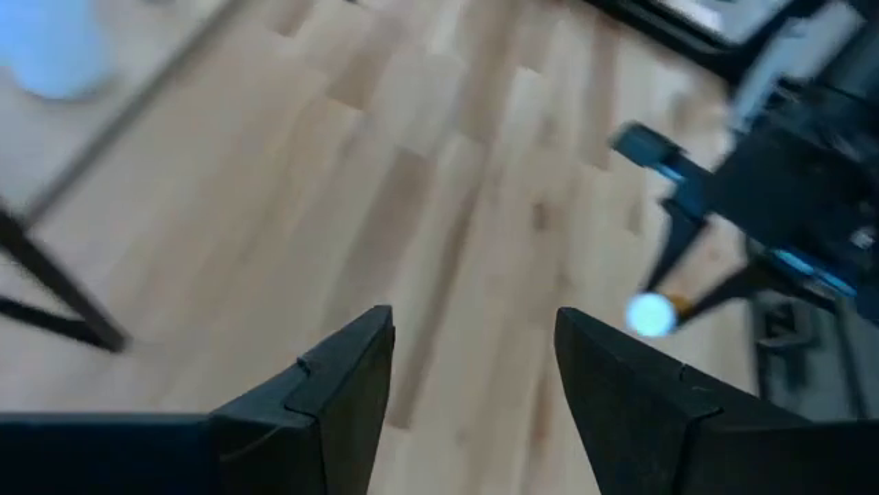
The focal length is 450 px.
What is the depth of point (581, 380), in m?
0.092
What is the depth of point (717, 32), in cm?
73.4
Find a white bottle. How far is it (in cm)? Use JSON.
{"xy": [56, 50], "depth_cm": 15.6}
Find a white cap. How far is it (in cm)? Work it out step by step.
Pixel: (651, 318)
Edge pixels: (651, 293), (651, 337)
Apparent size = 337 - 293 = 44 px
Physical size ≈ 2.8 cm
Depth = focal length × physical size / apparent size = 450 × 2.8 / 44 = 28.6 cm
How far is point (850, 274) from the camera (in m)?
0.211
